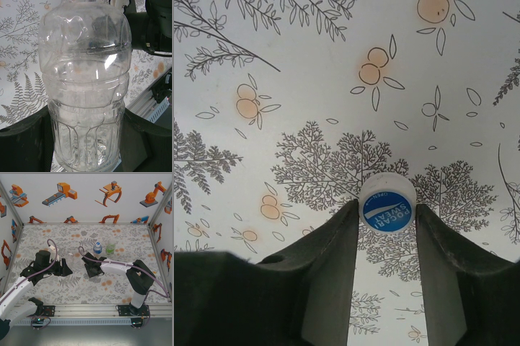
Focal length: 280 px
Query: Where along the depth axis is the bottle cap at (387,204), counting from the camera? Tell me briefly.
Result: From the lens, the bottle cap at (387,204) is about 13.6cm away.
